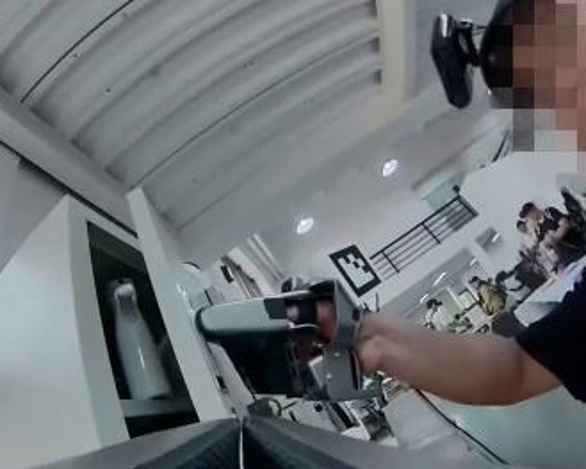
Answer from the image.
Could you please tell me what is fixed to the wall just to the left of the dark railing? It is a square black-and-white patterned marker.
Pick the nearer of the white jug seen at (139, 343) and point (282, 327). point (282, 327)
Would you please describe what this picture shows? A tilted view of a bright indoor workspace shows a person's arm holding a grey gripper device beside a white cabinet, with other people in the background.
Between point (136, 280) and point (180, 104), how much farther out is the latter? approximately 89 cm
Guess how far point (75, 141) is from the lens. approximately 106 cm
Which one is farther, camera-wise: point (25, 145) or point (282, 111)? point (282, 111)
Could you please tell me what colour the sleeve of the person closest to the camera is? Black
